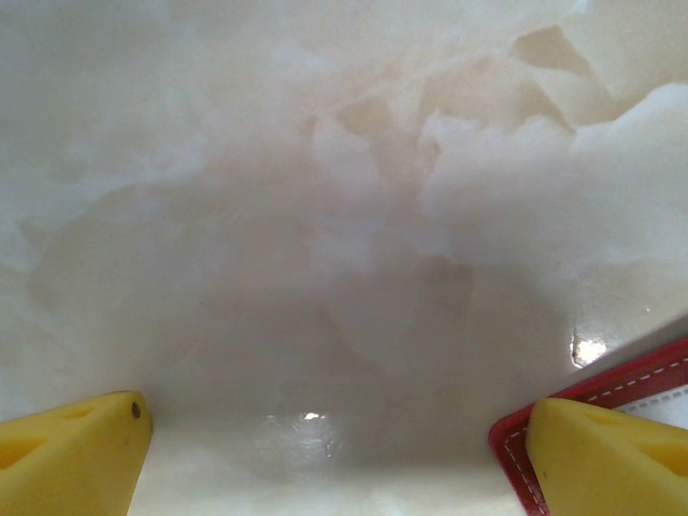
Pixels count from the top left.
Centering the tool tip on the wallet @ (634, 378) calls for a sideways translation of 0.064 m right.
